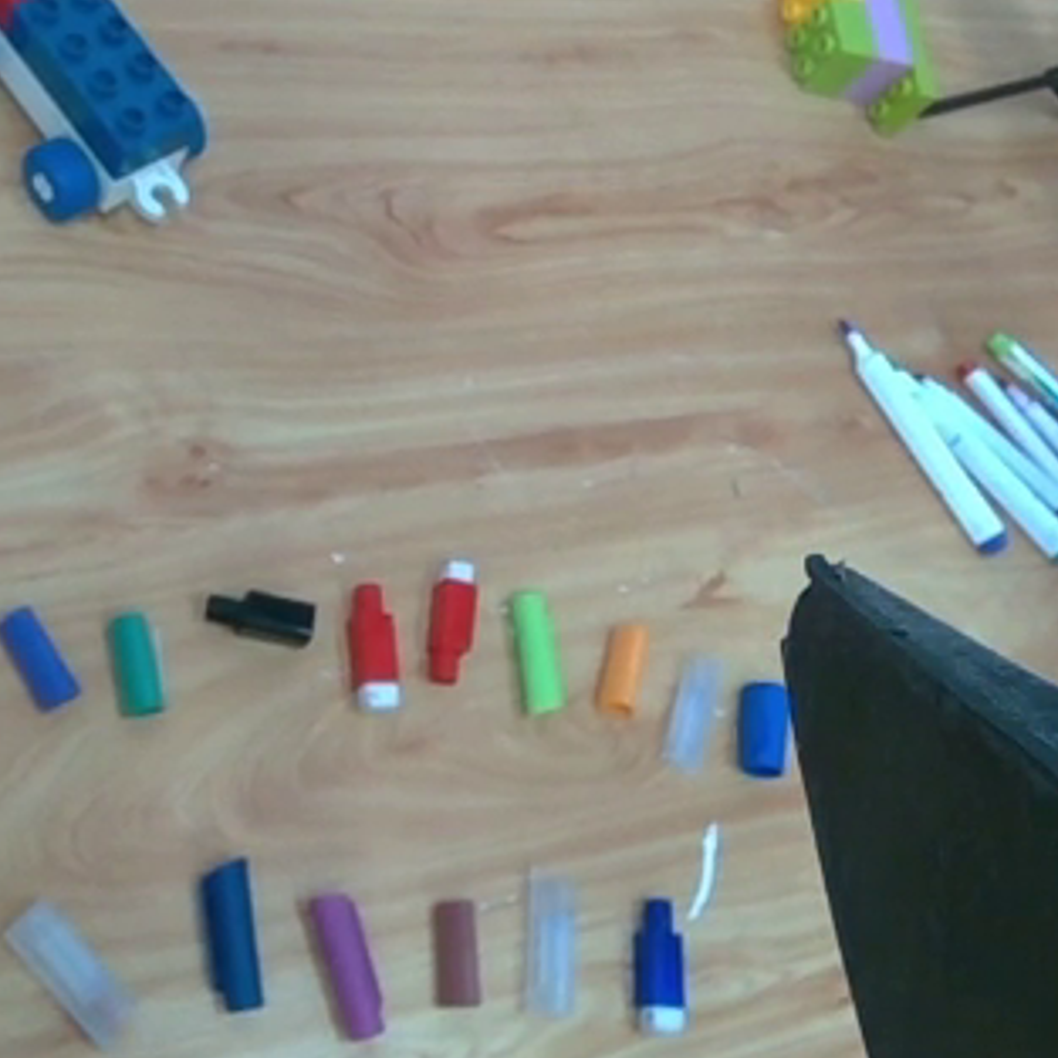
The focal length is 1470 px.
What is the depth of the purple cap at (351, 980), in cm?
40.6
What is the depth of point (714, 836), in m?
0.495
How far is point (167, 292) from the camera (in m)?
0.505
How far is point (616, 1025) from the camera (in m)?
0.454
